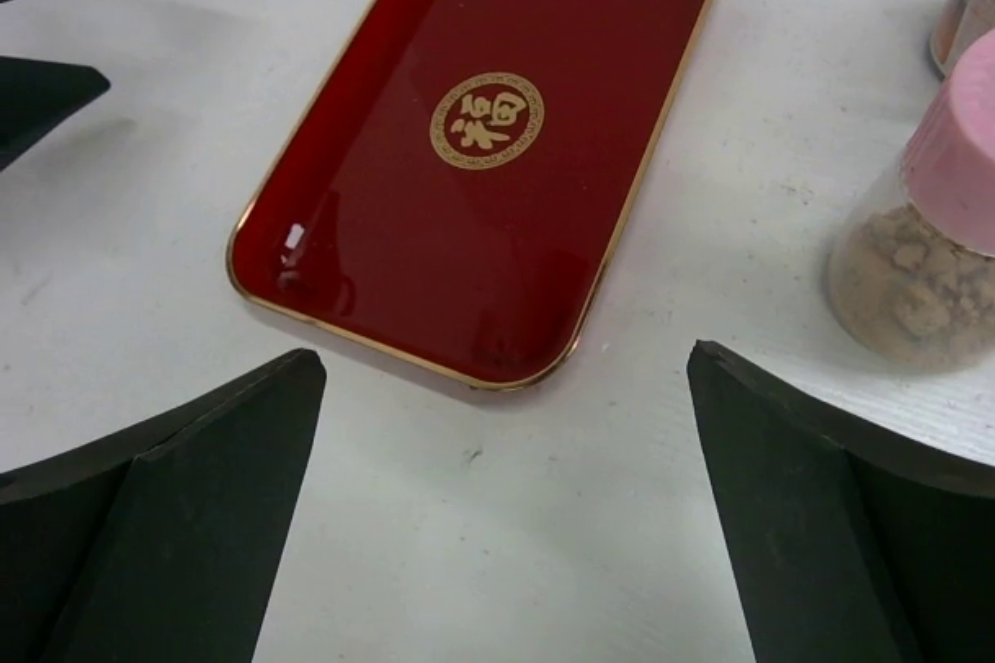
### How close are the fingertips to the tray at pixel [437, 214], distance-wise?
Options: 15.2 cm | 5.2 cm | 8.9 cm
15.2 cm

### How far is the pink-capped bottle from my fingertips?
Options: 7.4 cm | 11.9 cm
11.9 cm

